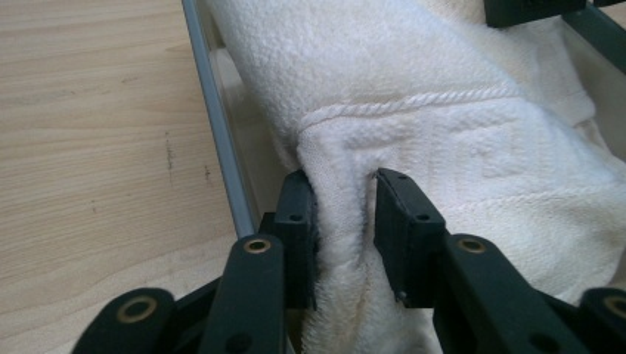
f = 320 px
Camera distance of the spot at pixel (210, 279)? -> 16.4 centimetres
Okay, the spot at pixel (198, 112) versus the towel at (412, 81): which one's closer to the camera? (Use "skip" if it's out of view.) -> the towel at (412, 81)
